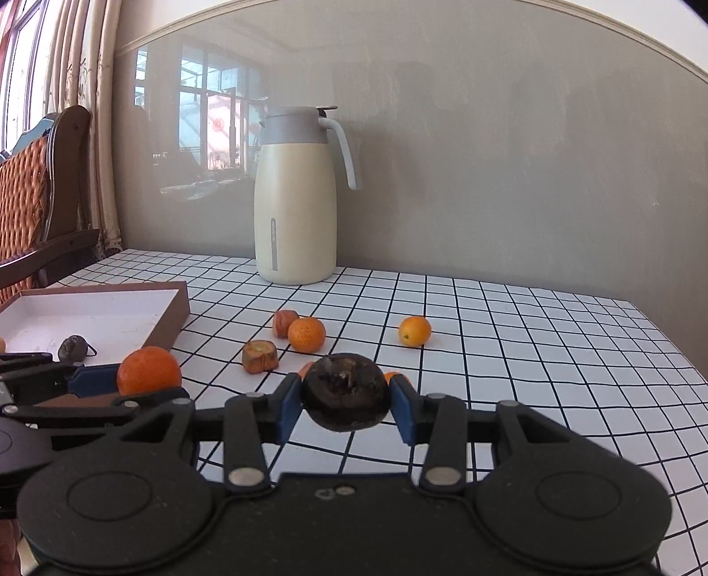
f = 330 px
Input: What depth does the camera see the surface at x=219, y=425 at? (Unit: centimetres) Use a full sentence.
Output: Along the camera's viewing axis, the surface at x=219, y=425 is 8.3 cm out.
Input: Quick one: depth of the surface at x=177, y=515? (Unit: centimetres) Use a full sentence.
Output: The picture puts the surface at x=177, y=515 at a depth of 4.0 cm.
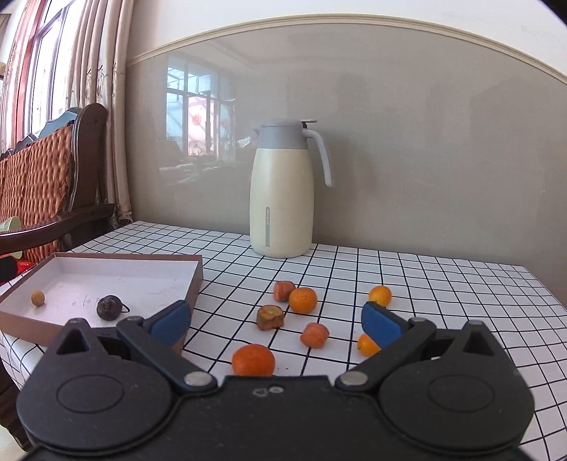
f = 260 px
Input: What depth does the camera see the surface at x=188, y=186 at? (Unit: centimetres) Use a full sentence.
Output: Along the camera's viewing axis, the surface at x=188, y=186 is 70.9 cm out.
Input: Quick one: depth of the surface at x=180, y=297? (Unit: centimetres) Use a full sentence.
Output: The picture puts the surface at x=180, y=297 at a depth of 38.3 cm.
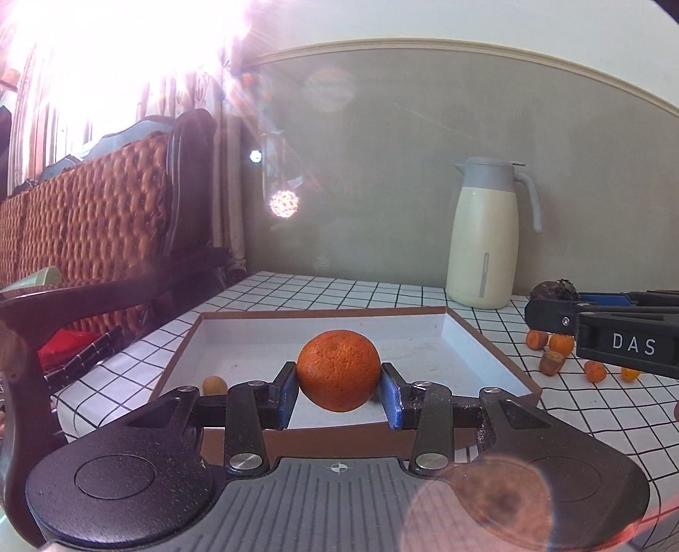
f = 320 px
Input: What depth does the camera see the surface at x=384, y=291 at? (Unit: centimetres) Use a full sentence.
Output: Along the camera's viewing axis, the surface at x=384, y=291 is 62.3 cm out.
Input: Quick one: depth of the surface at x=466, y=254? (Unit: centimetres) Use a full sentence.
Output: The picture puts the surface at x=466, y=254 at a depth of 52.5 cm.
